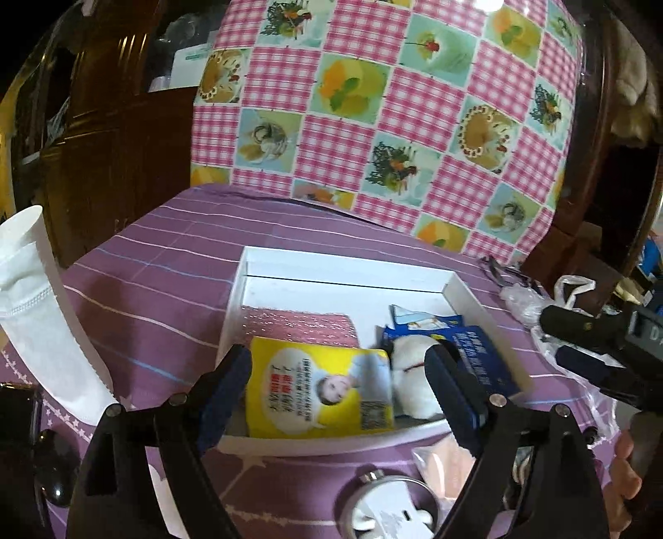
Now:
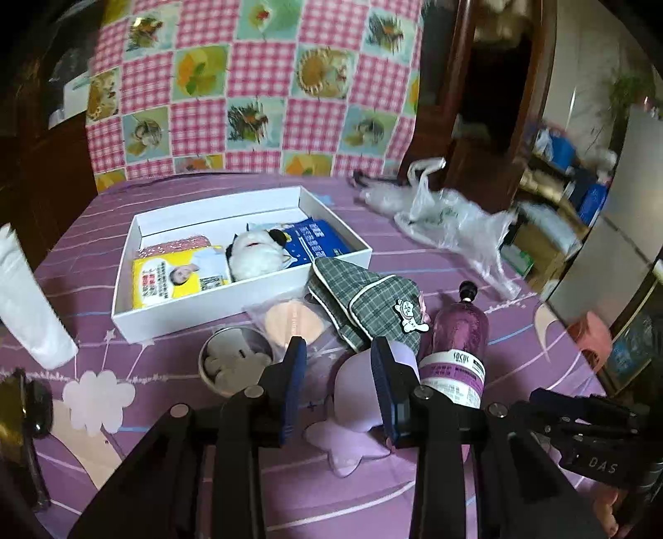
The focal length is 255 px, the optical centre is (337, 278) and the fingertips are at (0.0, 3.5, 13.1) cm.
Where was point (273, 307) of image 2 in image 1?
[434, 448]
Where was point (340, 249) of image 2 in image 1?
[504, 379]
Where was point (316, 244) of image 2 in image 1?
[479, 364]
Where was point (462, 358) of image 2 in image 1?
out of view
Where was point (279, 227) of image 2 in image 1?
[431, 322]
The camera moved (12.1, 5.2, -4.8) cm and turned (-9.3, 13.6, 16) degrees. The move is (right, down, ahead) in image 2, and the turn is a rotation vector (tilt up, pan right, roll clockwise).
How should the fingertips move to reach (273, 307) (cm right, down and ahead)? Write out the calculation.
Match in image 1: (434, 448)
Lens distortion: too large to triangulate
Depth by eye: about 22.7 cm
Right of the camera: about -5.8 cm
Down from the camera: about 2.7 cm
From the fingertips = (right, down, depth) - fingertips = (-5.8, 2.7, 22.7) - (0.0, 3.5, 13.1) = (-5.8, -0.8, 9.6) cm
Between the fingers? no
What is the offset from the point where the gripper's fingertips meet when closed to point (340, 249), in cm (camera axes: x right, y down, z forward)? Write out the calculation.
Match in image 1: (504, 379)
Lens distortion: too large to triangulate
Depth by eye: about 28.6 cm
Right of the camera = (x - centre x) * depth / focal length = (340 - 337) * 28.6 / 255 = 0.3 cm
Down from the camera = (y - centre y) * depth / focal length = (249 - 278) * 28.6 / 255 = -3.3 cm
From the fingertips = (right, down, depth) - fingertips = (0.3, -3.3, 28.6) - (0.0, 3.5, 13.1) = (0.3, -6.8, 15.5) cm
Between the fingers? no
